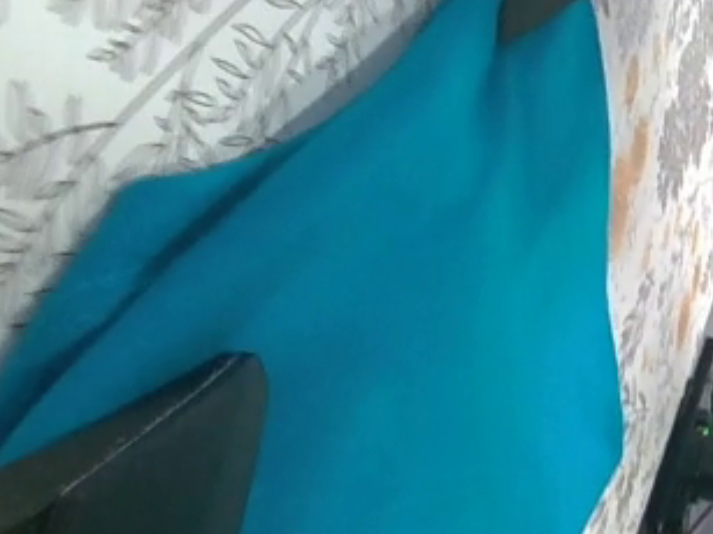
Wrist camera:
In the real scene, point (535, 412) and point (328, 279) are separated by one hundred fifteen millimetres, point to point.
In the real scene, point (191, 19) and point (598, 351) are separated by two hundred thirteen millimetres, point to point.
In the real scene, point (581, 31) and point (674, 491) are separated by four hundred eleven millimetres, point to point.
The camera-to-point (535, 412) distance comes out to two hundred sixty-six millimetres.
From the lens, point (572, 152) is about two hundred seventy-two millimetres away.
